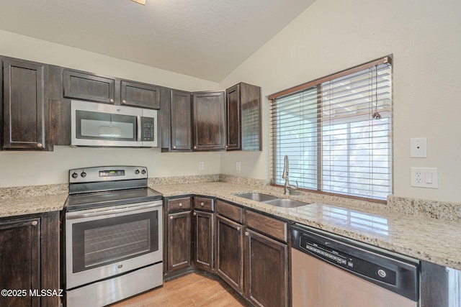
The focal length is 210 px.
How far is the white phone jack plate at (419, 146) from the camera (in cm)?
132.3
